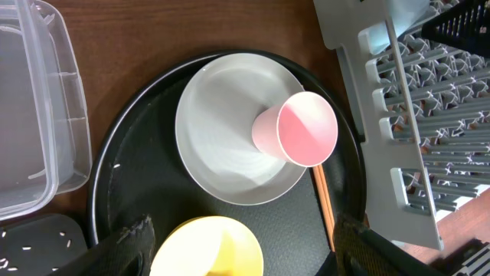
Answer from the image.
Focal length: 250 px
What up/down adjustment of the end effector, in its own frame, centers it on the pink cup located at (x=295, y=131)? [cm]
down 3.7
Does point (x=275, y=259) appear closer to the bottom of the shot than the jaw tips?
yes
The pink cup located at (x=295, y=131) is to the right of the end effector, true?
yes
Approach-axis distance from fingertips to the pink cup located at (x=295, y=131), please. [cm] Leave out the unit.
16.8
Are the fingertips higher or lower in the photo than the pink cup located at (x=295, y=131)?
lower
